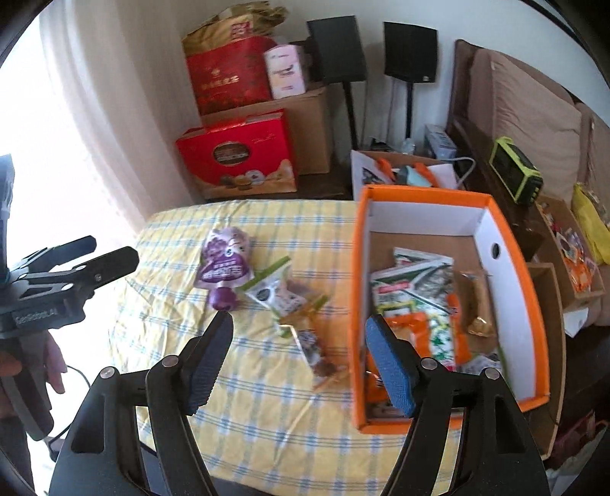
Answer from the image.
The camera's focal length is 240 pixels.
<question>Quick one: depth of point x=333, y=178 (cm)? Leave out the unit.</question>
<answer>69.9</answer>
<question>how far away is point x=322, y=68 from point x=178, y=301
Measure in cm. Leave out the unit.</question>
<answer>70.2</answer>
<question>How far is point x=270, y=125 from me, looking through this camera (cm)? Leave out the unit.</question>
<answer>51.5</answer>
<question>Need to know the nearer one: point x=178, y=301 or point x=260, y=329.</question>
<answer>point x=260, y=329</answer>
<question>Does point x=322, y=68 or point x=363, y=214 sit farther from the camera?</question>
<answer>point x=322, y=68</answer>
